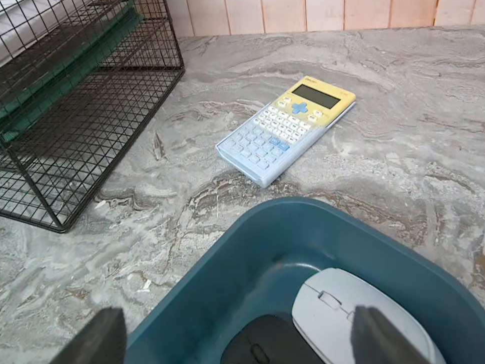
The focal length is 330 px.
> Once the photo is flipped left to right, which side of the frame holds the white mouse at (341, 315), right or left?
[a] right [b] left
[b]
> Should the gripper head right in the camera's view if it wants to get sideways closer to the white mouse at (341, 315)?
[a] no [b] yes
[b]
